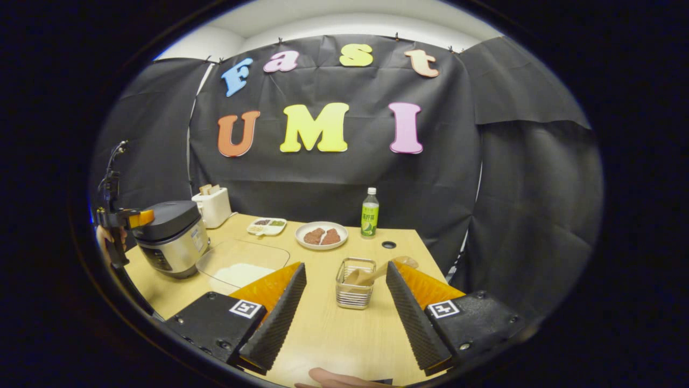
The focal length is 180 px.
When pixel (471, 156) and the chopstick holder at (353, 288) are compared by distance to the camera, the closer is the chopstick holder at (353, 288).
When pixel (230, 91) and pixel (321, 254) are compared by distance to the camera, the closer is pixel (321, 254).
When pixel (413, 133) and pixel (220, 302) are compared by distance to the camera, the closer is pixel (220, 302).
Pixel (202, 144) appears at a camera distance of 78.8 centimeters.
